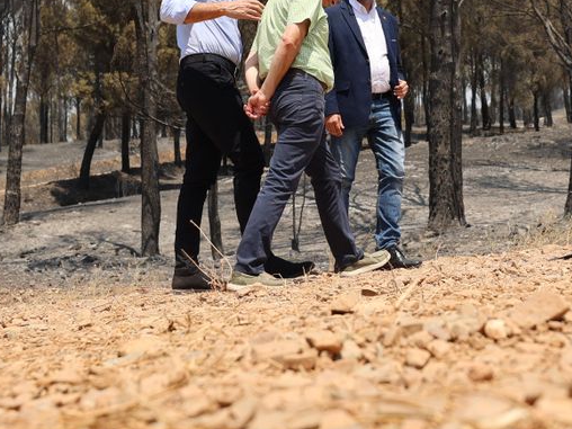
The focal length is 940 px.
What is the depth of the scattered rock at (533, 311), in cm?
254.9
